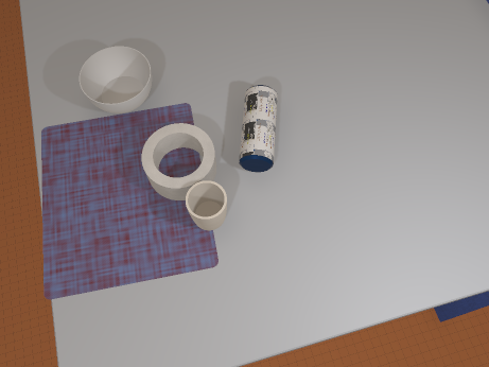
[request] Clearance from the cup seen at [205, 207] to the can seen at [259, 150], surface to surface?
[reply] 2 in
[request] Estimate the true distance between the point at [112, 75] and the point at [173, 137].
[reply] 7 in
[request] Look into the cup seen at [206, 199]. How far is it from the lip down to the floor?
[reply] 2 in
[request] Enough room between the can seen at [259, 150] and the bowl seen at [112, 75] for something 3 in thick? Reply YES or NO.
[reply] YES
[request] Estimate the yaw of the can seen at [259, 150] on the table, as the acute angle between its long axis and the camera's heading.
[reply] 5 deg
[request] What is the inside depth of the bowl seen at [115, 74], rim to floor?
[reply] 2 in
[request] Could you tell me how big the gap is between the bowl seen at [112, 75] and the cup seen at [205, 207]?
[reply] 7 in
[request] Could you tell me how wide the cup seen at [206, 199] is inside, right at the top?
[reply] 2 in
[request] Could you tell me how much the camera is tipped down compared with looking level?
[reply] 66 deg
